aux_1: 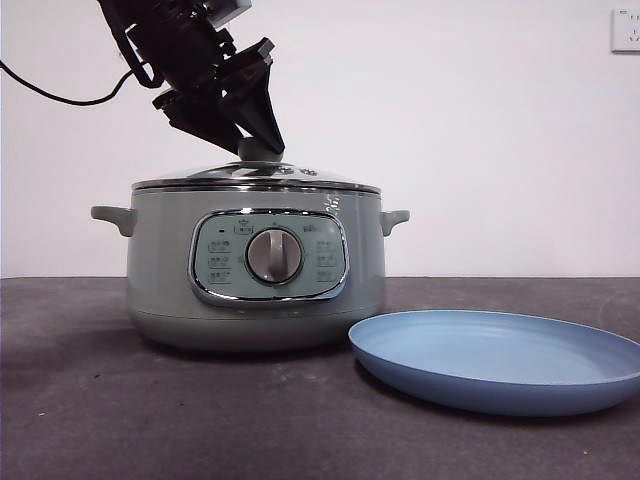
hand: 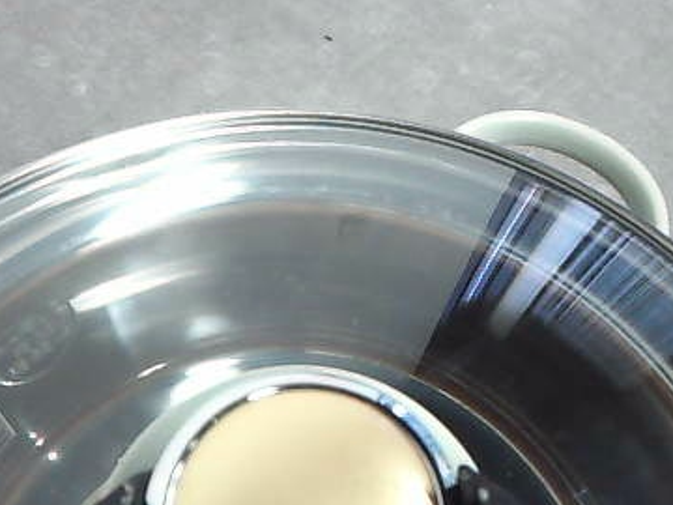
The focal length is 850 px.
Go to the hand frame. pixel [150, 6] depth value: 43.9 cm
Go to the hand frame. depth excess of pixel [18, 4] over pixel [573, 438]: 21.1 cm
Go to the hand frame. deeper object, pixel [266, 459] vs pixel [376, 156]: pixel [376, 156]
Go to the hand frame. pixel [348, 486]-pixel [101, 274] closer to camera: pixel [348, 486]
